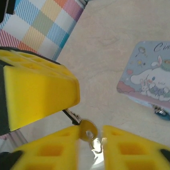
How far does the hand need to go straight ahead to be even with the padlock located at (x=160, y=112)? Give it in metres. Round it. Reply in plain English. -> Approx. 0.17 m.
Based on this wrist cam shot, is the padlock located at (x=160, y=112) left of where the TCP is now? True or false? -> false
